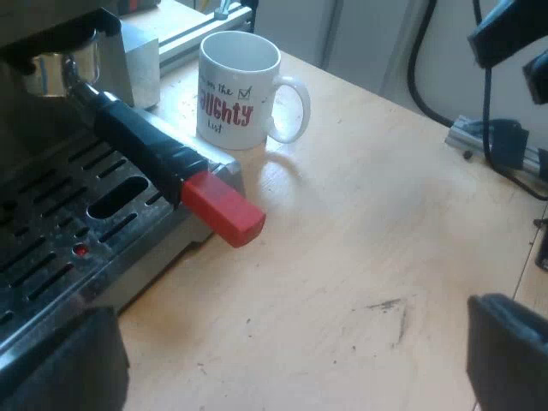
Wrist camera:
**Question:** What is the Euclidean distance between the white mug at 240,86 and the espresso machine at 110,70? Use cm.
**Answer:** 11.8 centimetres

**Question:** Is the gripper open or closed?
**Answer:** The gripper is open.

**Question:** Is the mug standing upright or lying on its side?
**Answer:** The mug is standing upright.

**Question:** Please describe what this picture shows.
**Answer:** The picture shows an espresso machine with a black and red portafilter handle beside a white printed mug on a pale wooden surface, with dark gripper fingers at the lower edges.

